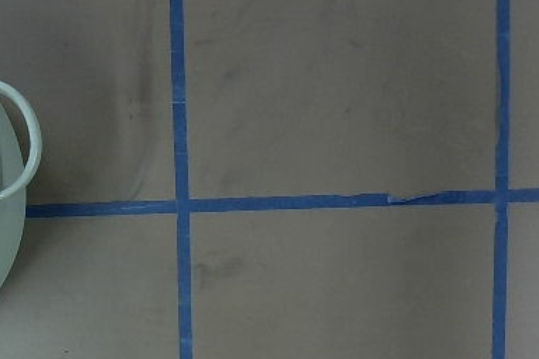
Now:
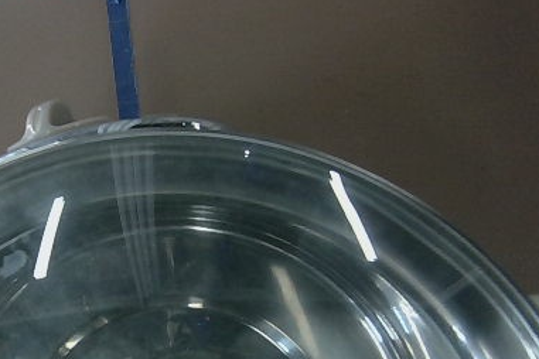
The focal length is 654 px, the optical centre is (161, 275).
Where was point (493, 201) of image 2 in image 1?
[71, 63]
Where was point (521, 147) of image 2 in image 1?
[89, 30]
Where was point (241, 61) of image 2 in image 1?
out of view
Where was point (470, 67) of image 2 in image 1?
out of view
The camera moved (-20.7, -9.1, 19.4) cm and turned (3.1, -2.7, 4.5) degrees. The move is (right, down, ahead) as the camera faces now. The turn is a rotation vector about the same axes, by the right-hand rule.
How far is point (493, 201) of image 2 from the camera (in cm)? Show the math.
In image 1: (71, 63)
Lens distortion: small
Corrected for the turn = (71, 63) rotated by (-3.1, 2.7, -4.5) degrees = (89, 109)
Disparity in x = 89 - 493 = -404 px
Pixels from centre = 89 - 161 = -72 px
Depth = (focal length * move right - pixels from centre * move ahead) / disparity = (654 * (-20.7) - (-72) * 19.4) / (-404) = (-13537.8 - (-1396.8)) / (-404) = -12141 / (-404) = 30.1 cm
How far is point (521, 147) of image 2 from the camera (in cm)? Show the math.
In image 1: (89, 30)
Lens distortion: small
Corrected for the turn = (89, 30) rotated by (-3.1, 2.7, -4.5) degrees = (104, 76)
Disparity in x = 104 - 521 = -417 px
Pixels from centre = 104 - 161 = -57 px
Depth = (focal length * move right - pixels from centre * move ahead) / disparity = (654 * (-20.7) - (-57) * 19.4) / (-417) = (-13537.8 - (-1105.8)) / (-417) = -12432 / (-417) = 29.8 cm
